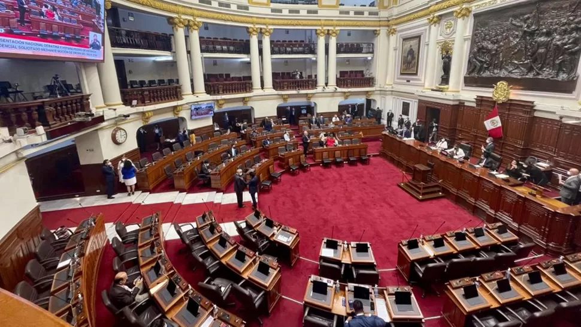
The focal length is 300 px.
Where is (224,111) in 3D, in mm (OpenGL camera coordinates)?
(-5385, 4240, -24203)

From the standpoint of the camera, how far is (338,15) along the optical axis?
77.8ft

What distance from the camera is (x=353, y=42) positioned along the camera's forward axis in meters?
27.4

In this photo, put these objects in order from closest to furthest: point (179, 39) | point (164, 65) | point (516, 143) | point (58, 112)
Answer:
point (58, 112), point (516, 143), point (179, 39), point (164, 65)

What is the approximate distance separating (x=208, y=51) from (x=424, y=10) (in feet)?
49.1

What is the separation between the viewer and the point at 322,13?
76.8 ft

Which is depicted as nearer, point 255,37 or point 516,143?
point 516,143

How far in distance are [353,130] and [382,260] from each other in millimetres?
13807

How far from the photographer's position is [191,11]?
1789 centimetres

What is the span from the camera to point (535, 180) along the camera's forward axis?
11.6 m

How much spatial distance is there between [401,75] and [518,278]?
20261mm

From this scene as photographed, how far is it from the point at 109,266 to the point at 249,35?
1844 cm

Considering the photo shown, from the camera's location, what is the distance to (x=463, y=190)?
11375mm

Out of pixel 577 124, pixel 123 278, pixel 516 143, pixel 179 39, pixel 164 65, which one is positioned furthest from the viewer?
pixel 164 65

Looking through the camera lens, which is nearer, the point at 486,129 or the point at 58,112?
the point at 58,112

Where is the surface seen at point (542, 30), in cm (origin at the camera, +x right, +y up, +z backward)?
(1084, 572, -1280)

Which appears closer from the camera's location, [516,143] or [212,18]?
[516,143]

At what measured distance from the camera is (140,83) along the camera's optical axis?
17.7 metres

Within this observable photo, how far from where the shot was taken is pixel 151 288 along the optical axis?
623cm

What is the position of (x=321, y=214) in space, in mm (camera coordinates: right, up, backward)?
(1165, -1887, -11023)

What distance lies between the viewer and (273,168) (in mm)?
14945

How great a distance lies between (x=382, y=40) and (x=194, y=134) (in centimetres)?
1738

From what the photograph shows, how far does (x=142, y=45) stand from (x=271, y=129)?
29.8 feet
